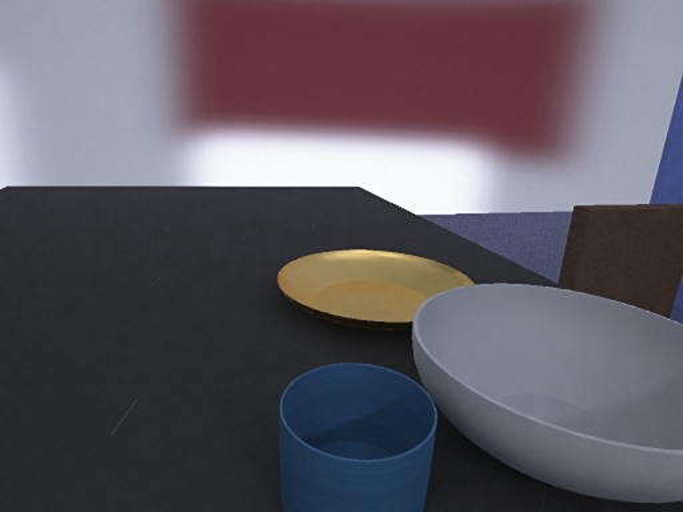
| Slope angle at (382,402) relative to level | 89° |
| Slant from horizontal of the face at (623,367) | 44° |
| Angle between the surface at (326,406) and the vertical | 1° |
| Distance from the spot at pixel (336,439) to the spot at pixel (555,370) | 0.211 metres |
